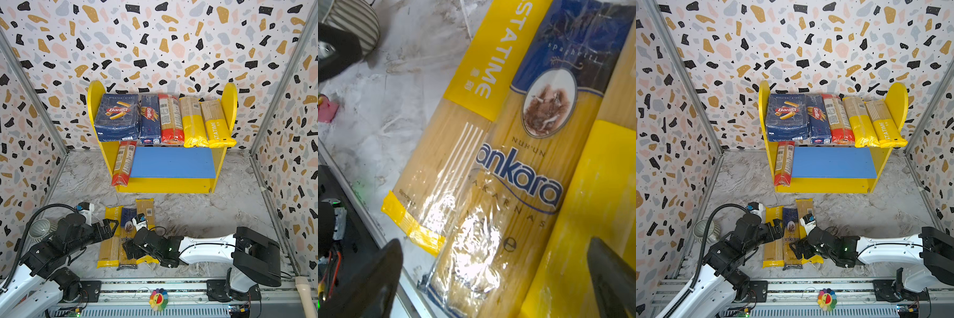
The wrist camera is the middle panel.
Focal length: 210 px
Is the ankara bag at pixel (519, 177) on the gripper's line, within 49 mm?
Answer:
yep
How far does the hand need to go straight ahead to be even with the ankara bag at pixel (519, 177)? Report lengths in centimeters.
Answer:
6.2 cm
